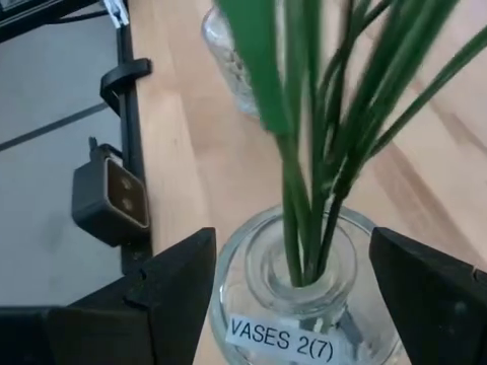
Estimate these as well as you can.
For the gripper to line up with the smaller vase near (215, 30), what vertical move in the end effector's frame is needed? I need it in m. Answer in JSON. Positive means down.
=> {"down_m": -0.075}
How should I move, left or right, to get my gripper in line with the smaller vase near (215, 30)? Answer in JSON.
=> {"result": "left"}
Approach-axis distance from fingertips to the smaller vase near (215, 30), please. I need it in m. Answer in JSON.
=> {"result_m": 0.154}
